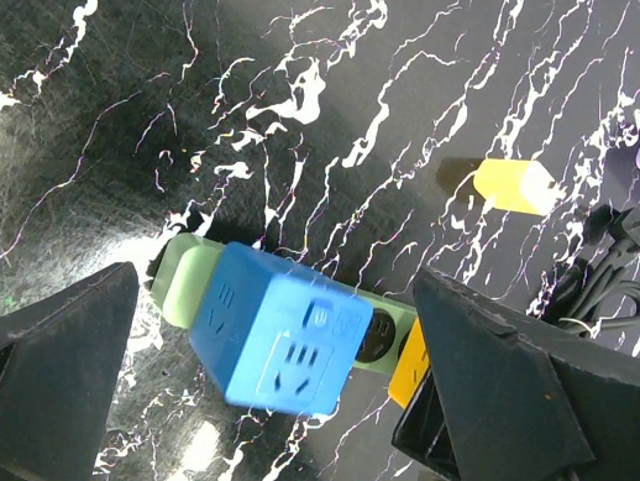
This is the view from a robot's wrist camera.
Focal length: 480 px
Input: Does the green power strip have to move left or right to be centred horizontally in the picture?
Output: right
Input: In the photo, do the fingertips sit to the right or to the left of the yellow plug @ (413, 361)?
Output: left
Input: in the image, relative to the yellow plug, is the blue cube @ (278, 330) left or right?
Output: left
